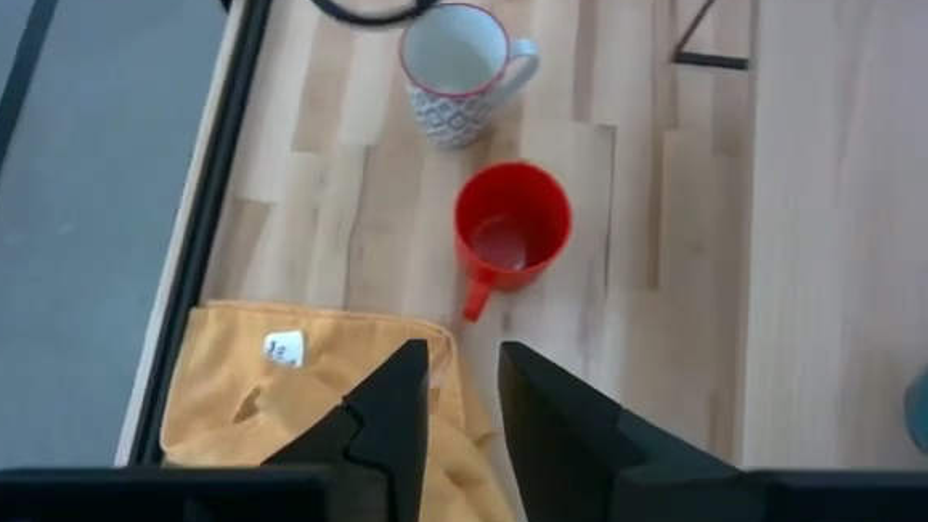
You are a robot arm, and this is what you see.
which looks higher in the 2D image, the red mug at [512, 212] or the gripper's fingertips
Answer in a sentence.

In the 2D image, the red mug at [512, 212] appears higher than the gripper's fingertips.

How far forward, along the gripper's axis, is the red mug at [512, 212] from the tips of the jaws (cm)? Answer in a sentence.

Along where the gripper points, the separation between its tips and the red mug at [512, 212] is 34.9 cm.

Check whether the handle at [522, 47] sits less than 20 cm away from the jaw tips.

No.

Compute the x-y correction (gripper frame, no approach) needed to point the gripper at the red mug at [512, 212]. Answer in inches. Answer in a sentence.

To center the red mug at [512, 212] on the tool axis, the gripper moves 2.8 in right and 2.0 in down.

